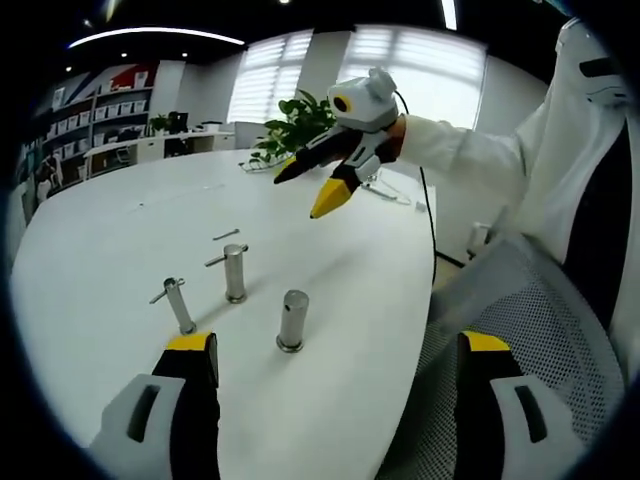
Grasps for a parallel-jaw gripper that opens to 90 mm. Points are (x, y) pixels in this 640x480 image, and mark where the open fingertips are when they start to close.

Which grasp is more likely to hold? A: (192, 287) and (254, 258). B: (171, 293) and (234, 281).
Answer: A

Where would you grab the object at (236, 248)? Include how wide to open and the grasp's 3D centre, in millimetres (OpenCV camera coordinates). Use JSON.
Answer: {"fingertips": [[201, 277], [260, 266]], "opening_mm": 68, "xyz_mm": [-108, 30, 204]}

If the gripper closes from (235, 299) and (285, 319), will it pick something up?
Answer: No

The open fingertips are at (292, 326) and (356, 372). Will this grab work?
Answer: No

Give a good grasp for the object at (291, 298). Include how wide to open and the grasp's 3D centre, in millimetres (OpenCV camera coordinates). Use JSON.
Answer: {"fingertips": [[265, 313], [320, 331]], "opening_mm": 50, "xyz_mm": [-35, 68, 171]}

